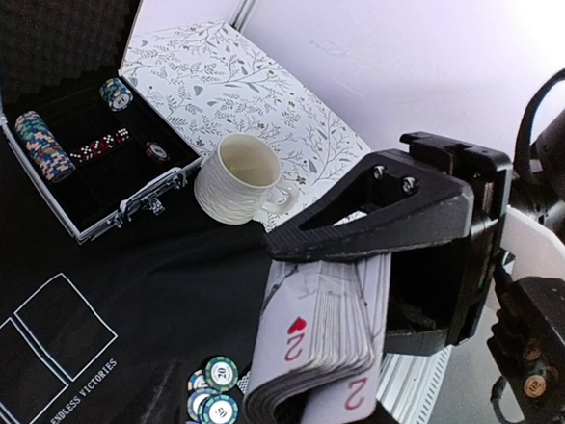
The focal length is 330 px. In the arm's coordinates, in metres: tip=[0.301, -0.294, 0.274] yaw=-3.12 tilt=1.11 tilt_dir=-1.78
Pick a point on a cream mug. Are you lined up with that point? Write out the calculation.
Cream mug: pixel (244, 162)
Spot straight below the gripper: (254, 372)
Offset right in the image ≈ 0.079 m (measured parallel to the ground, though from here the point appears left of the landing spot)
Offset up in the image ≈ 0.289 m
Image right, in the arm's axes = (cos(yaw), sin(yaw)) = (cos(-3.12), sin(-3.12)) = (-1.000, -0.022)
Image up, in the arm's axes = (-sin(yaw), cos(yaw)) = (0.022, -1.000)
Move = offset right × image right + offset up × image up = 0.079 × (-1.000, -0.022) + 0.289 × (0.022, -1.000) = (-0.073, -0.291) m
New position = tip + move = (0.301, -0.294) + (-0.073, -0.291) = (0.228, -0.585) m
Distance to move = √((-0.073)² + (-0.291)²) = 0.300 m
Lined up (within 0.02 m)? 0.300 ≥ 0.02, so no
